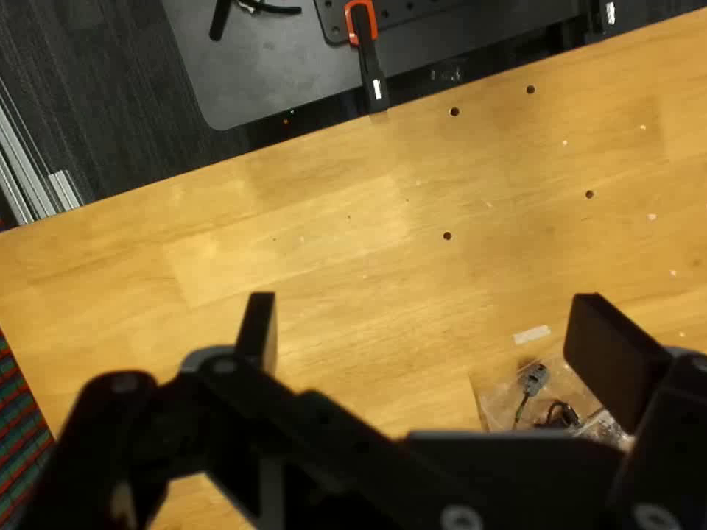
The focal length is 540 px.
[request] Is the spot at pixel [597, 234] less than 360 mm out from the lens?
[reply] No
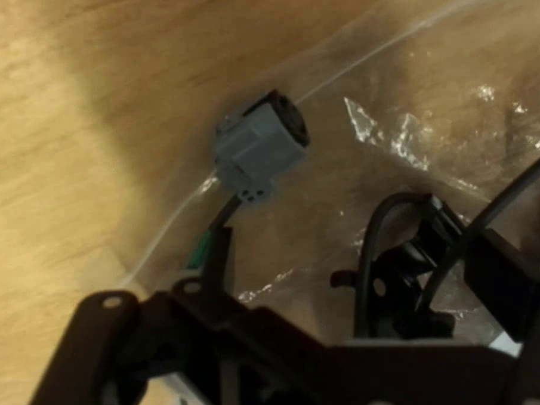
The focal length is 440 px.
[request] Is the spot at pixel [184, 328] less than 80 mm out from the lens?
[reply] No
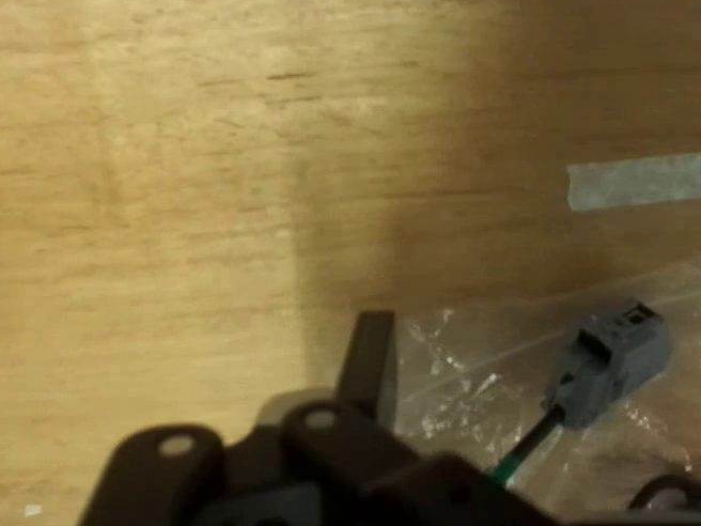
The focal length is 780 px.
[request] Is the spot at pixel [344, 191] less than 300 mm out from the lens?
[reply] Yes
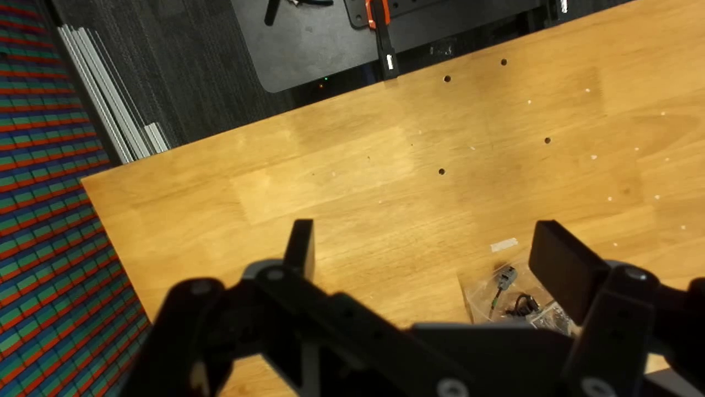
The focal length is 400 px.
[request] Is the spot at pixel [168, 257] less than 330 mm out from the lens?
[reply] No
